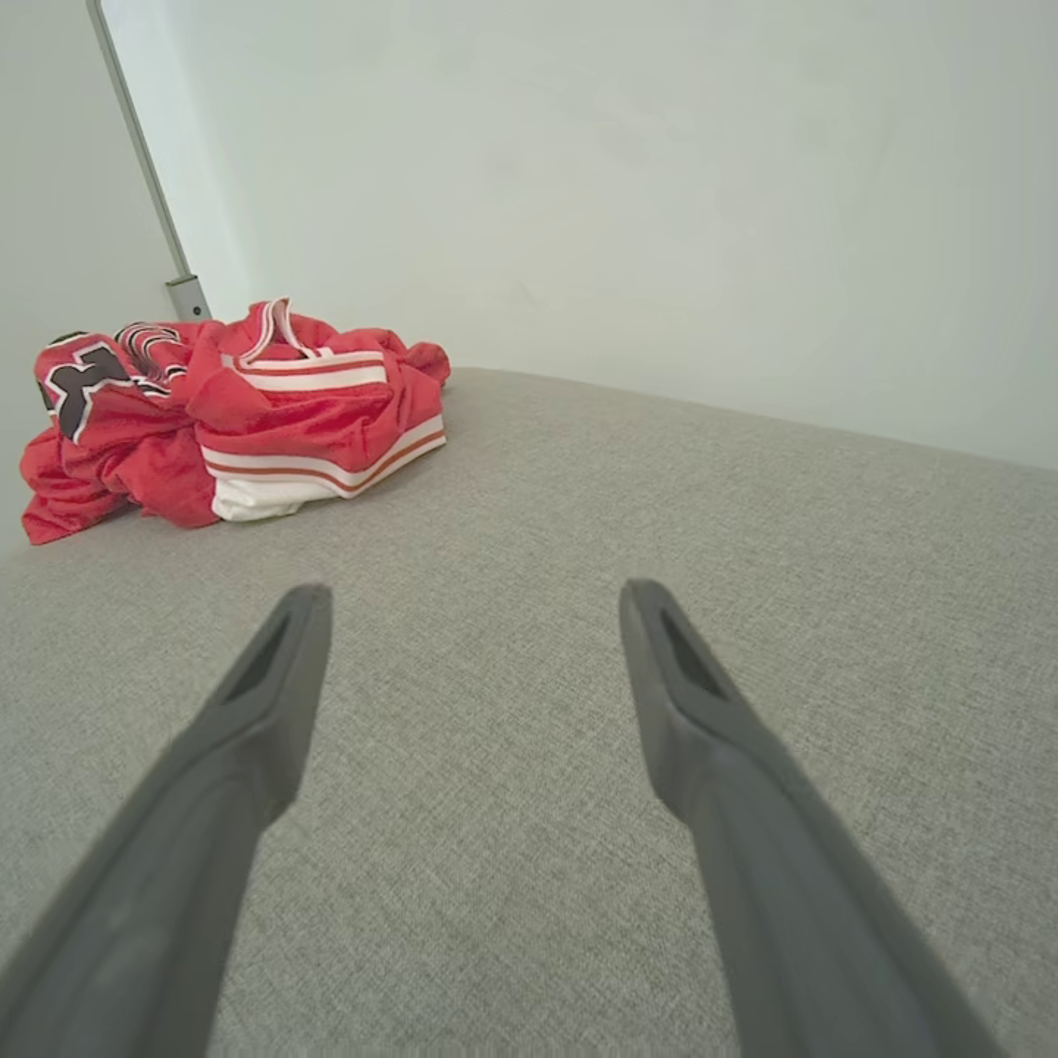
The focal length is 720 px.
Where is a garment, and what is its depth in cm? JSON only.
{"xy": [222, 420], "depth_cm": 34.4}
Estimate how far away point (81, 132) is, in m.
0.88
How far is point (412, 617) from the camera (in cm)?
27.4
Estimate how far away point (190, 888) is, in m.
0.07
